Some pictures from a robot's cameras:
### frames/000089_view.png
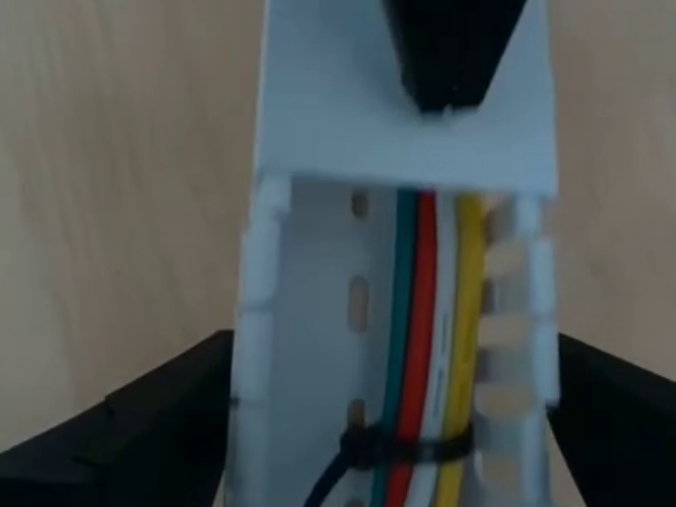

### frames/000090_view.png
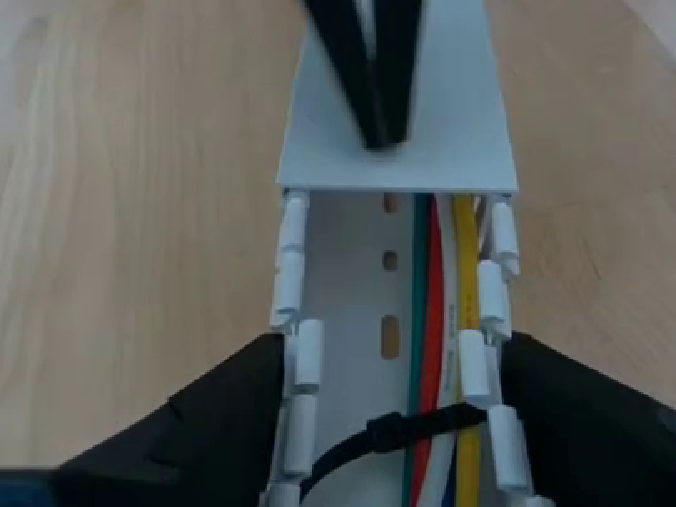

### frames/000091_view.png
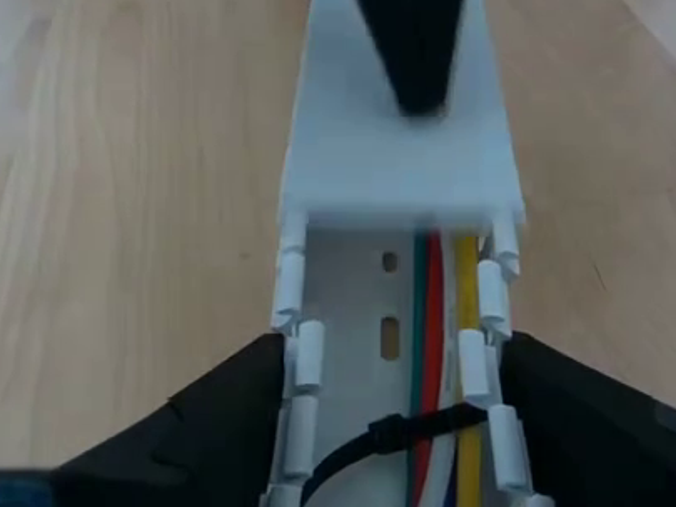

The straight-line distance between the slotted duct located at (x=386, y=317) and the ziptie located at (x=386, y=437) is 1.2 inches.
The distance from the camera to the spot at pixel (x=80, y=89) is 8.7 inches.
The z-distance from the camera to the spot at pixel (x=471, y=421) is 4.4 inches.
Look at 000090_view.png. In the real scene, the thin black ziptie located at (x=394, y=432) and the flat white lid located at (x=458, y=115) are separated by 2.9 inches, point to point.
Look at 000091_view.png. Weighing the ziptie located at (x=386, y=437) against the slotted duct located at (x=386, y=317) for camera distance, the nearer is the ziptie.
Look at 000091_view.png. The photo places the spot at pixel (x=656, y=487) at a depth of 2.4 inches.
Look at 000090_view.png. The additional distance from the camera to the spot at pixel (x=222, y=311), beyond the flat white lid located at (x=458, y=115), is 1.0 inches.
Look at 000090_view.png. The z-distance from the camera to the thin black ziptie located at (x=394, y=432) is 4.5 inches.
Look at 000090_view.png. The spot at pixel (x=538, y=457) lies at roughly 3.5 inches from the camera.
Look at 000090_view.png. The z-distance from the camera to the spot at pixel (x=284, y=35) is 9.4 inches.
